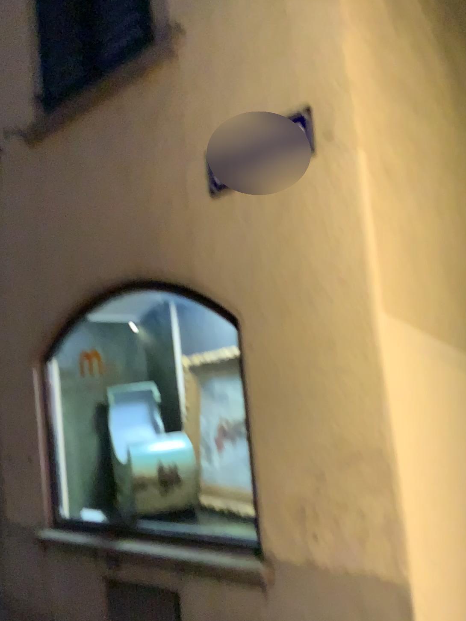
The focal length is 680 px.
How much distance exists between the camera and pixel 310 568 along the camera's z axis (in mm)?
2802

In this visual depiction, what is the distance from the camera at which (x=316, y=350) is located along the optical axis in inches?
110

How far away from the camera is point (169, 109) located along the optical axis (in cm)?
348

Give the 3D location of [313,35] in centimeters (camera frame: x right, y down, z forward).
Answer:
(33, -112, 280)

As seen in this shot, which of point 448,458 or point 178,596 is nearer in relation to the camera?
point 448,458

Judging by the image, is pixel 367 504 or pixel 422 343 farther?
pixel 422 343

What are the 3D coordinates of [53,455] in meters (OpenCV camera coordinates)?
(-1.20, 0.97, 4.49)

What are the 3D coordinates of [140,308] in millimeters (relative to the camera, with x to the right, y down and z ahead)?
(-537, -12, 3924)

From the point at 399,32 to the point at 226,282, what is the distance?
1.62m

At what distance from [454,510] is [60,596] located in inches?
100

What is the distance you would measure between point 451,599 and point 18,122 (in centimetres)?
379

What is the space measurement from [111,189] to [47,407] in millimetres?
1561

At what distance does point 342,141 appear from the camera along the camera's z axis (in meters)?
2.72

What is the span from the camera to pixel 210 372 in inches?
172

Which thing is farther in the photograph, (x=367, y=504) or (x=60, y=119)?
(x=60, y=119)

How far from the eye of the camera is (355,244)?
2632 mm

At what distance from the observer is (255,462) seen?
302 cm

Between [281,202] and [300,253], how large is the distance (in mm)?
254

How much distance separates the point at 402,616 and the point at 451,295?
5.74 feet

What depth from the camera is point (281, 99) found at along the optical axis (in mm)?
2944

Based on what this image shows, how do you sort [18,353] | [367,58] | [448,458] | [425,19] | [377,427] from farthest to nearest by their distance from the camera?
[18,353] > [425,19] > [448,458] > [367,58] > [377,427]

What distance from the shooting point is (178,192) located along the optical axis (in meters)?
3.42

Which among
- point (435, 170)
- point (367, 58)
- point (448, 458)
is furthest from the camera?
point (435, 170)
